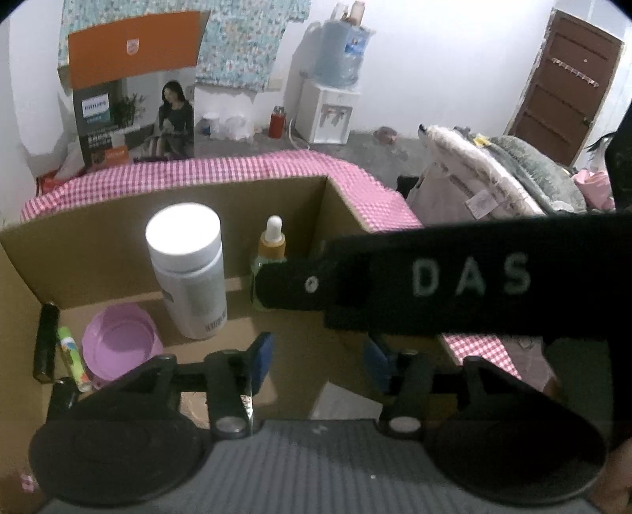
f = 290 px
(1) Give an estimate of the distance between the small stick at 73,360 and the pink bowl at 119,344. Answer in cm. Answer in a sentence.
Solution: From the small stick at 73,360 to the pink bowl at 119,344 it is 5.0 cm.
(2) Point 74,269 from point 158,328, distance in cm? Answer in a sentence.
Solution: distance from point 74,269 to point 158,328 is roughly 10.1 cm
(3) i need the depth for the pink bowl at 119,344
Answer in cm. Answer in a sentence.
Solution: The range from the camera to the pink bowl at 119,344 is 21.4 cm.
(4) What is the true 3D distance from point 211,216 to point 75,278 in cm? Answer in a sentence.
Solution: The real-world distance between point 211,216 and point 75,278 is approximately 16.0 cm.
(5) Can you tell how far point 356,61 is from the camera in cm? Answer in a sentence.
Solution: The z-distance from the camera to point 356,61 is 131.4 cm.
(6) Camera-to-small stick at 73,360 range in cm? Answer in a sentence.
Solution: The estimated depth of the small stick at 73,360 from the camera is 18.1 cm.
